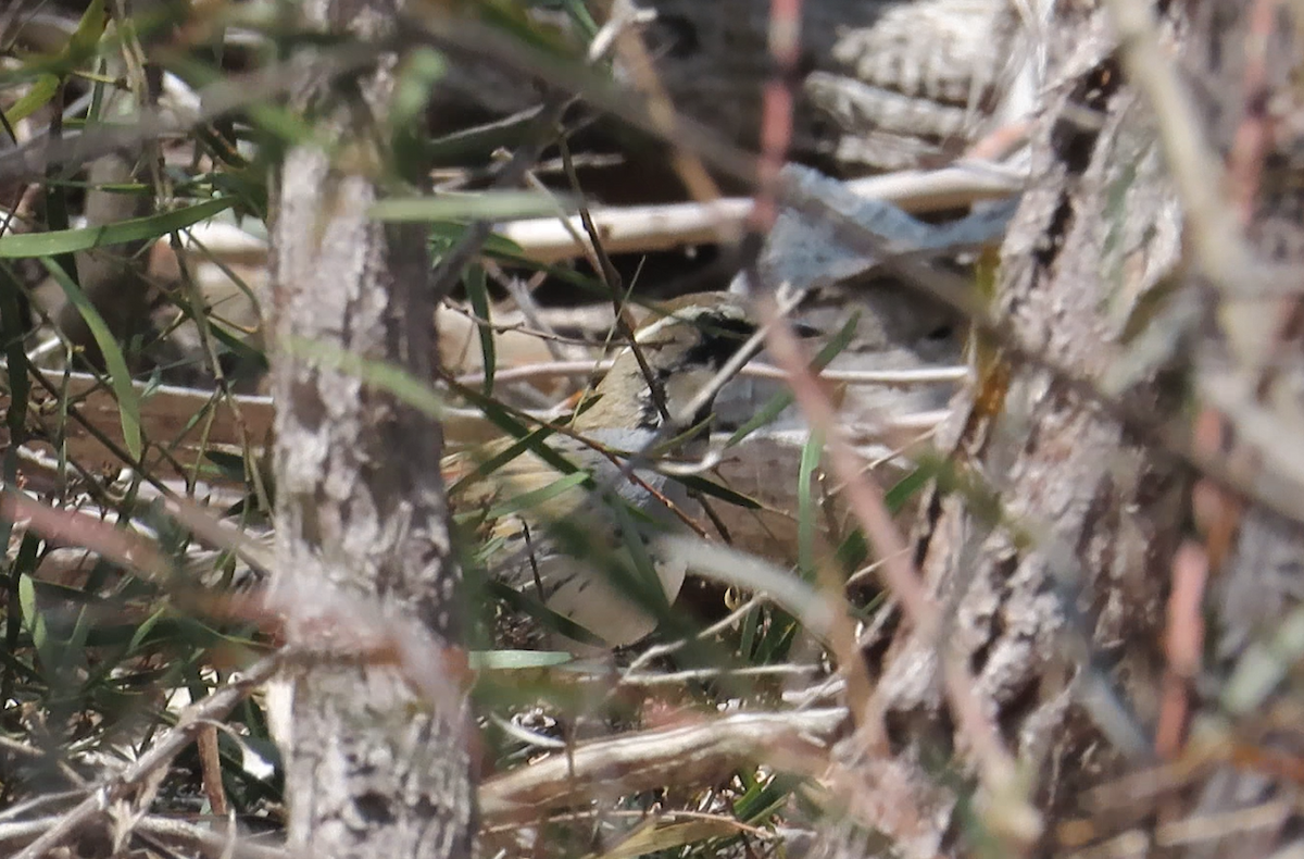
Not the length, the width: how wide is the blade of grass at (110, 359)? I need it in mm. -> 5 mm
Need depth of the blade of grass at (110, 359) from the camera. I need it in mm. -> 654 mm
